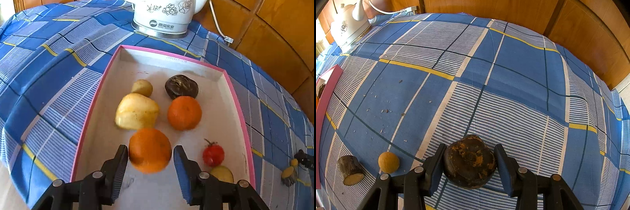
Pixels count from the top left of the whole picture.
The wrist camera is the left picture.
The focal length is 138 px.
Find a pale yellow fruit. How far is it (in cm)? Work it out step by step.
Pixel: (136, 111)
Endpoints: (117, 107), (156, 119)
Size in the image = sqrt((156 - 117)**2 + (119 - 107)**2) = 41 px
Real size ~ 4.3 cm
Distance from the camera = focal length * real size / size in the image = 138 * 4.3 / 41 = 14.5 cm
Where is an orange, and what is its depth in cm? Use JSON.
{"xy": [150, 149], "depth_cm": 9.9}
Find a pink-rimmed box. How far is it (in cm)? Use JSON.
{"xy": [106, 81], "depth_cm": 15.9}
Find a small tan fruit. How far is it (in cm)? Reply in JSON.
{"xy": [142, 87], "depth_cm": 16.0}
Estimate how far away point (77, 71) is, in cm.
19.0
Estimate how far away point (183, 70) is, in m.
0.220
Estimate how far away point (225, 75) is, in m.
0.204
